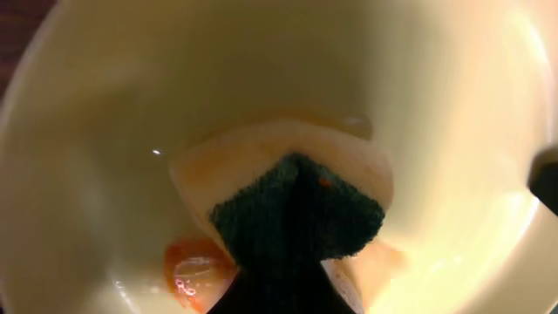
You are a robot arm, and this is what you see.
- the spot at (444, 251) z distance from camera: 11.9 centimetres.
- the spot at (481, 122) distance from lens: 10.1 centimetres.
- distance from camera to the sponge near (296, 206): 7.9 centimetres.
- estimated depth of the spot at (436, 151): 10.1 centimetres.
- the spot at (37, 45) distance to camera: 6.7 centimetres.
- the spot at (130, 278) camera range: 9.1 centimetres.
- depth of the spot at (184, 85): 7.8 centimetres.
